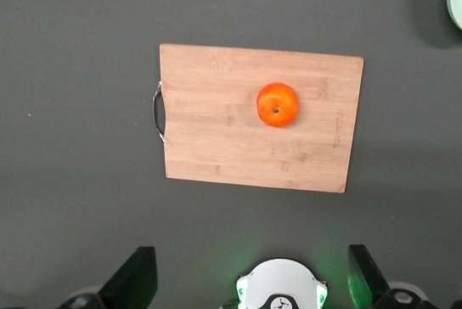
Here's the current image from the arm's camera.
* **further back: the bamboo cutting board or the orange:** The bamboo cutting board
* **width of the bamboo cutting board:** 0.323 m
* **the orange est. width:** 0.064 m
